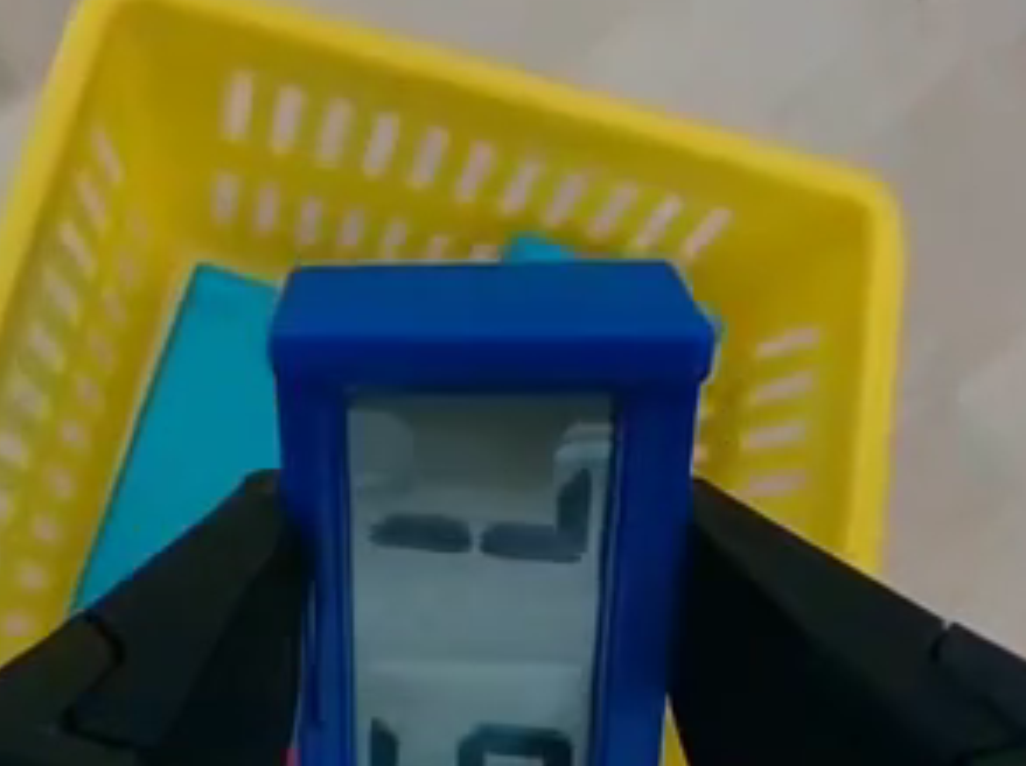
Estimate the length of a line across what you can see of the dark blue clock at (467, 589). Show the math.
Physical size ≈ 3.0 cm
Edge pixels: (316, 589), (674, 589)
Size in pixels = 674 - 316 = 358 px
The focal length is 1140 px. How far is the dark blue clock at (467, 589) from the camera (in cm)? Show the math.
Depth = focal length · physical size / size in pixels = 1140 · 3.0 / 358 = 9.6 cm
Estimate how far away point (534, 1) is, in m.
0.215
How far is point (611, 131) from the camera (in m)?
0.147
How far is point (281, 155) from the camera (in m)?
0.165
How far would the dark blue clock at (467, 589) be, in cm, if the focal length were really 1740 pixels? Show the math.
Depth = focal length · physical size / size in pixels = 1740 · 3.0 / 358 = 14.6 cm
